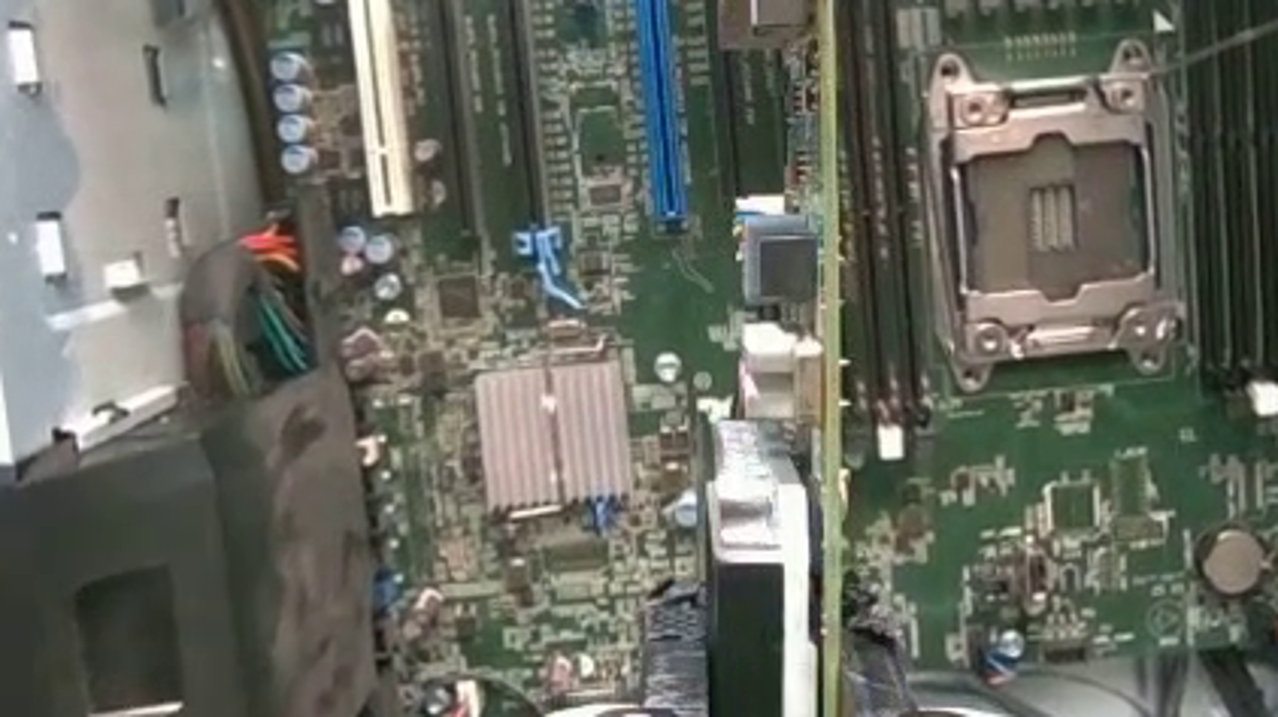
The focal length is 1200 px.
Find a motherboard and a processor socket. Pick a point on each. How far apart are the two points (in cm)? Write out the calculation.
Motherboard: pixel (1097, 470), depth ≈ 37.4 cm
Processor socket: pixel (1052, 216), depth ≈ 36.3 cm
Difference across the image ≈ 8.1 cm
Depth difference = 37.4 - 36.3 = 1.1 cm
Straight-line distance = sqrt(difference across the image^2 + depth difference^2) = sqrt(8.1^2 + 1.1^2) = 8.2 cm
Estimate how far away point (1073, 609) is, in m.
0.379
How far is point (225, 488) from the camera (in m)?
0.255
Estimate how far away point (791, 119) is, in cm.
35.8
